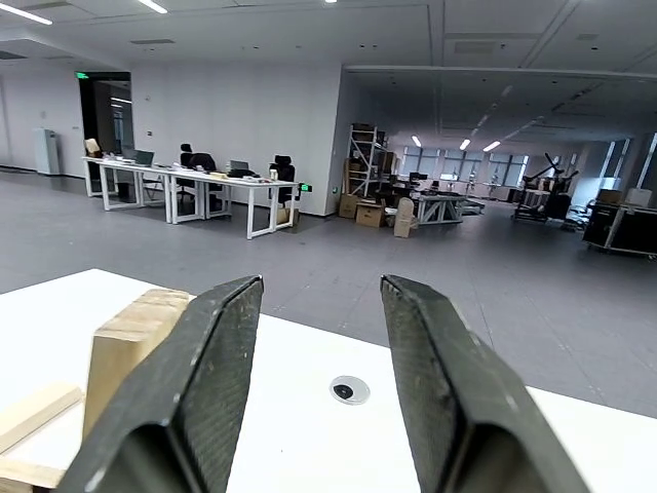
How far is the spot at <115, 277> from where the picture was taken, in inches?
Around 29.2in.
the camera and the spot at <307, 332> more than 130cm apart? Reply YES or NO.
NO.
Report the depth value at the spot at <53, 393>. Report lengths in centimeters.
Around 35.0cm.
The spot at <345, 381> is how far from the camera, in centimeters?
Around 45.7cm.
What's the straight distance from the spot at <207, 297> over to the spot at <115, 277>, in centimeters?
Around 81.2cm.
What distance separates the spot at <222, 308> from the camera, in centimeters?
Around 7.2cm.
